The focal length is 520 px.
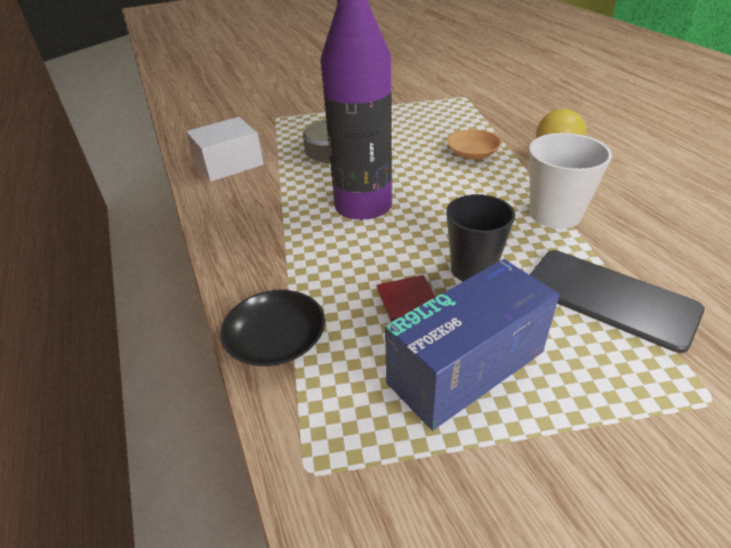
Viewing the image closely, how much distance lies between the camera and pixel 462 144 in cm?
77.6

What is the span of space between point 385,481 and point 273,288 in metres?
0.248

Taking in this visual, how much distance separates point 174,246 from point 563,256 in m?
1.403

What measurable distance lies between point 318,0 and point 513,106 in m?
0.896

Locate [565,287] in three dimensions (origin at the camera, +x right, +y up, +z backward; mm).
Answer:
(204, -13, -525)

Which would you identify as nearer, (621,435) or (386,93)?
(621,435)

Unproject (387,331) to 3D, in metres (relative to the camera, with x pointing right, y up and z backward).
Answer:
(0.017, -0.045, -0.405)

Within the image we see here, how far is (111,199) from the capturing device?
192.2cm

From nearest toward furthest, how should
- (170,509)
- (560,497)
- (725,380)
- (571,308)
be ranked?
(560,497) → (725,380) → (571,308) → (170,509)

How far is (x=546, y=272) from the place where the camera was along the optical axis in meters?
0.544

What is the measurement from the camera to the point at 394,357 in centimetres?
41.5

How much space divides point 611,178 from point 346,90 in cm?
39.0

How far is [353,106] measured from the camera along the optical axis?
0.550 meters

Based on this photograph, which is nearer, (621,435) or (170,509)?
(621,435)

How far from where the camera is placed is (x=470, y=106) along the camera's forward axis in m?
0.892

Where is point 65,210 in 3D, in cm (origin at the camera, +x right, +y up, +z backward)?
(-72.3, 15.3, -124.2)

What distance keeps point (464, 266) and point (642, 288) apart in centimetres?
17.9

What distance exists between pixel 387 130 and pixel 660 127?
49.0 centimetres

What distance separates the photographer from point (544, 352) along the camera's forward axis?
0.472 meters

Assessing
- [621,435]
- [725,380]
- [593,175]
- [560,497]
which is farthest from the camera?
[593,175]

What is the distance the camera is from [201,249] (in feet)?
2.014

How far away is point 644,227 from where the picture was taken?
0.609 m

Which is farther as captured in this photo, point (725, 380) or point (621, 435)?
point (725, 380)
